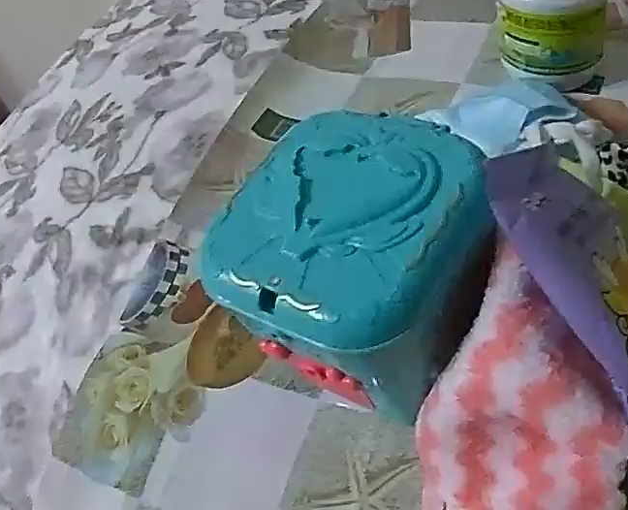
What's the z-distance of the spot at pixel (168,66) from the camera (cm)? Use a full sentence. The camera is separated from the spot at pixel (168,66) by 46.0 cm.
What's the z-distance of the spot at pixel (73,151) from the camera (cm)? Use a full sentence. The camera is separated from the spot at pixel (73,151) by 43.5 cm.
What's the z-distance of the spot at pixel (356,299) from the camera (cm)? Use a full sentence. The camera is separated from the spot at pixel (356,299) by 15.9 cm.
What's the z-distance of the spot at pixel (423,377) from the camera (cm)? Use a full sentence. The camera is separated from the spot at pixel (423,377) by 18.9 cm.
What's the z-distance of the spot at pixel (368,345) from the camera (cm)? Use a full sentence. The camera is separated from the spot at pixel (368,345) by 15.7 cm.
What's the z-distance of the spot at pixel (439,242) from the camera (cm)? Use a full sentence. The camera is separated from the spot at pixel (439,242) by 16.3 cm.
The spot at pixel (361,135) is how far from the camera (cm)? Use a full sentence. From the lens, the spot at pixel (361,135) is about 19.6 cm away.
How far off is the spot at pixel (439,242) from the spot at pixel (168,66) (cm)? Use a full sentence. The actual distance between the spot at pixel (168,66) and the spot at pixel (439,242) is close to 36.8 cm.
